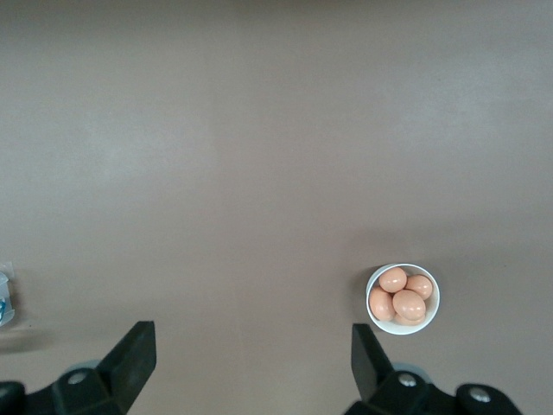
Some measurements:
lateral correction for the bowl near (403, 331) (cm; use signs: + is right) ... 21.4
Up/down (gripper camera) from the gripper axis to the bowl near (403, 331) ... down
TCP to the bowl near (403, 331) along tool axis (cm) ... 35.0
